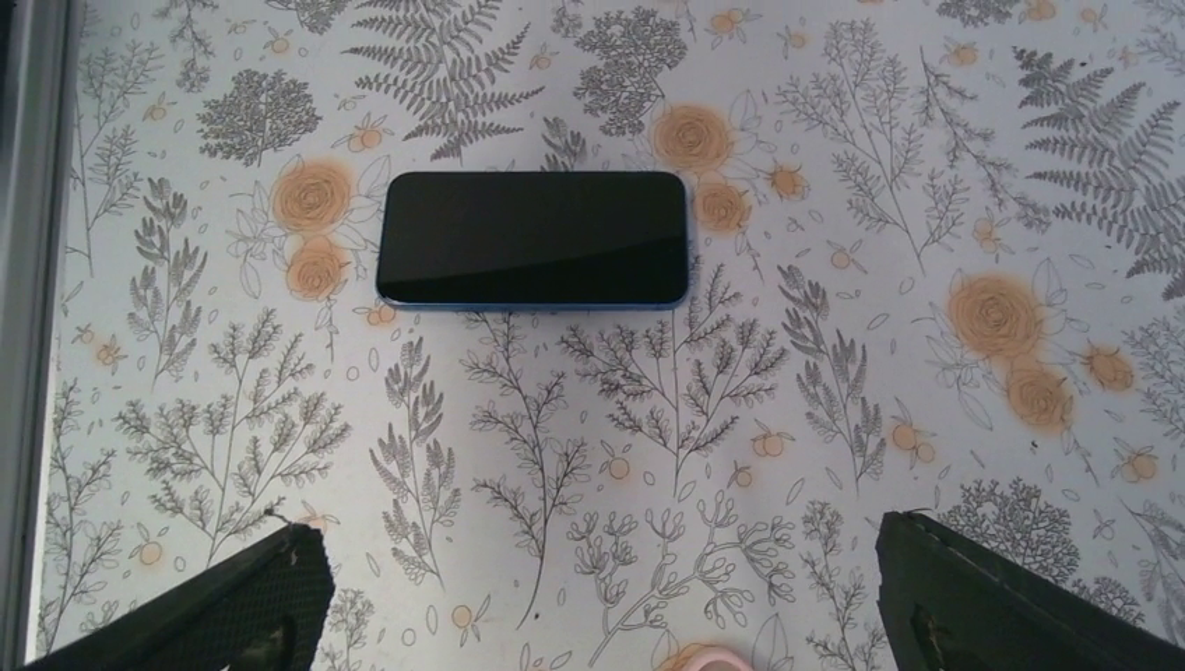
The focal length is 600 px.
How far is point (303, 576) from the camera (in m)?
0.090
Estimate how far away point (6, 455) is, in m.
0.265
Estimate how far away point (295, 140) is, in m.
0.310
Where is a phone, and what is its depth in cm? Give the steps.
Position in the image: (554, 241)
Endpoints: (382, 241), (688, 241)
Span in the image = 688 − 382 = 306 px
Physical span ≈ 14.6 cm
Depth = focal length × physical span / span in the image = 600 × 14.6 / 306 = 28.6 cm
